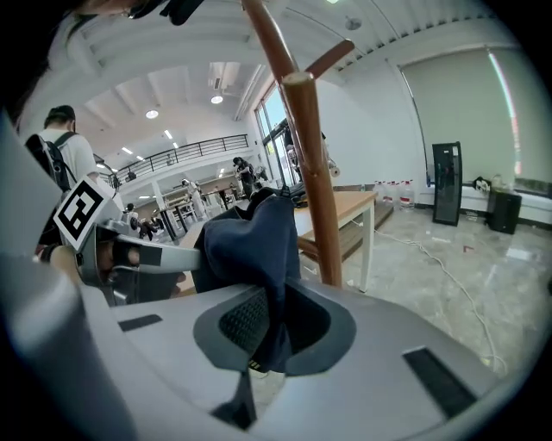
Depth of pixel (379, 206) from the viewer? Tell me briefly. 2.05 meters or so.
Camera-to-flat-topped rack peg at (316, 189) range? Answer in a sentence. It's about 0.14 meters away.
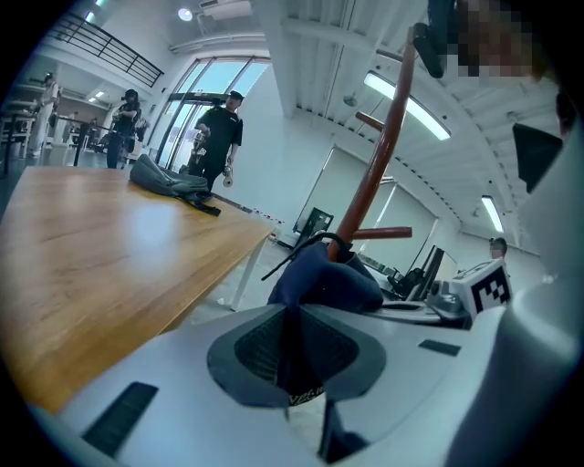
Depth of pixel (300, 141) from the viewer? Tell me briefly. 2.60 meters or so.
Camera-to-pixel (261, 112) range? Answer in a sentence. It's about 2.50 meters away.
